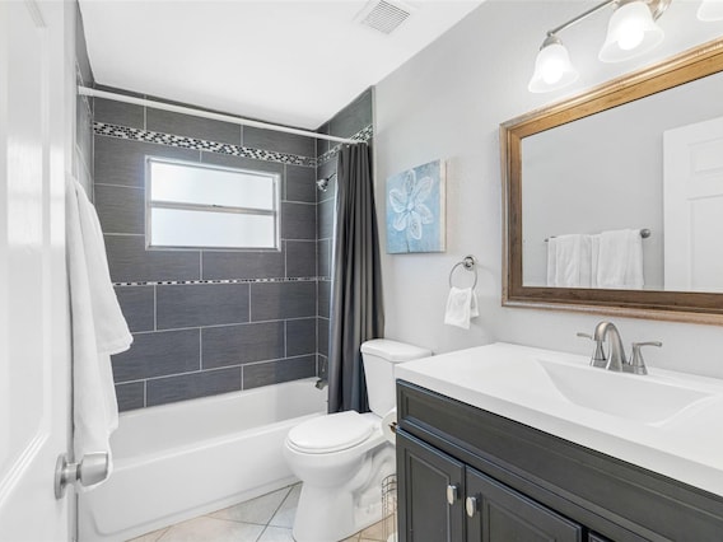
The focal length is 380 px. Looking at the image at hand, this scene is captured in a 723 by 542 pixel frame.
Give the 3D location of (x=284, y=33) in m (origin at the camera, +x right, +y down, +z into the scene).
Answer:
(-0.37, -1.16, 1.86)

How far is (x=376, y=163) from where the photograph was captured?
2360 mm

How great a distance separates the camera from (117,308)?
51.3 inches

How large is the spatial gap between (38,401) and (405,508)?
1.09 meters

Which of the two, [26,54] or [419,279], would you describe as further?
[419,279]

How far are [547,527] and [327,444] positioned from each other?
107cm

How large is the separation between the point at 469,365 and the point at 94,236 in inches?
50.4

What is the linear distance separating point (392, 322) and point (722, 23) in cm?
176

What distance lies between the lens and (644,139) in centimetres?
116

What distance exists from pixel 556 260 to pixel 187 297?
7.57 ft

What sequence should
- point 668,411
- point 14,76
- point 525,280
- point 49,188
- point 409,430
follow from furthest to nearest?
point 525,280
point 409,430
point 668,411
point 49,188
point 14,76

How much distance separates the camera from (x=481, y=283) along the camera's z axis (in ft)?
5.49

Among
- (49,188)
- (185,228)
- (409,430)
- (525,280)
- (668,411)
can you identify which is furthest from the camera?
(185,228)

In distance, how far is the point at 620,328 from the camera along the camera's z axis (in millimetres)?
1210

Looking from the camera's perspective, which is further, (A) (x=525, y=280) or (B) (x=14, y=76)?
(A) (x=525, y=280)

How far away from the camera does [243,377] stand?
9.28 feet

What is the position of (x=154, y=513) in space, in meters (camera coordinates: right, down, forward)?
(-1.00, 1.18, 1.86)

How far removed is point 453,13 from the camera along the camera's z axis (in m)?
1.70

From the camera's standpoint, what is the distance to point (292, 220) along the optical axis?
119 inches

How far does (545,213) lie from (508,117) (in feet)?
1.42

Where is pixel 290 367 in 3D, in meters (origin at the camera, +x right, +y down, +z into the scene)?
(-0.56, 0.76, 3.02)

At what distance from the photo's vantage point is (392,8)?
1.66 m

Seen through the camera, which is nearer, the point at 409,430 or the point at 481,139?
the point at 409,430
